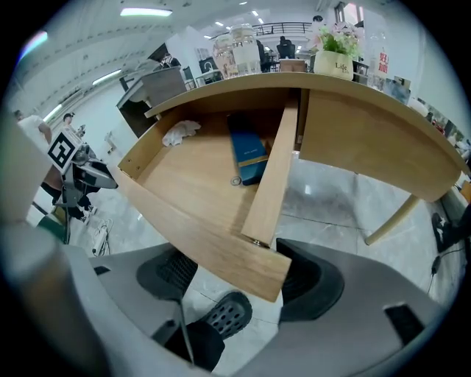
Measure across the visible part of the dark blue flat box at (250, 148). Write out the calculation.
True size: about 4.5 cm
Edges: (233, 152), (264, 145)
Size in pixels = sqrt((264 - 233)^2 + (152 - 145)^2) = 32 px
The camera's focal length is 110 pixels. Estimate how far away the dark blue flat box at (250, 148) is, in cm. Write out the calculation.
Distance = focal length * true size / size in pixels = 110 * 4.5 / 32 = 15.5 cm
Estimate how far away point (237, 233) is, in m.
0.117
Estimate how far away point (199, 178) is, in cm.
17.5
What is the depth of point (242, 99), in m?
0.234
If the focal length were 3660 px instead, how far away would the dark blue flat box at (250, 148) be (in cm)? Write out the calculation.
Distance = focal length * true size / size in pixels = 3660 * 4.5 / 32 = 514.7 cm
